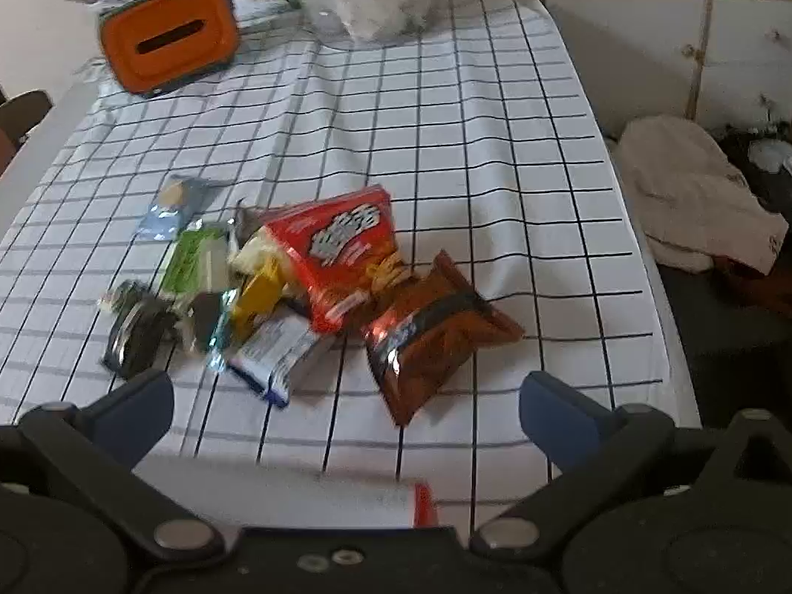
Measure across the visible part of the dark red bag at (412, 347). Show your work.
True size ≈ 8.6 cm
Endpoints: (373, 377), (480, 296)
Apparent size = sqrt((480 - 373)^2 + (377 - 296)^2) = 134 px
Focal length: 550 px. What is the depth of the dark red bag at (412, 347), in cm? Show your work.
Distance from the camera = focal length * true size / apparent size = 550 * 8.6 / 134 = 35.3 cm
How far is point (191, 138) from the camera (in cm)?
64.1
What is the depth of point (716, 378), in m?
0.654
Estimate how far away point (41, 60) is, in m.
1.165
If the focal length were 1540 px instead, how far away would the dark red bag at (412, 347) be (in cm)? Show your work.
Distance from the camera = focal length * true size / apparent size = 1540 * 8.6 / 134 = 98.8 cm
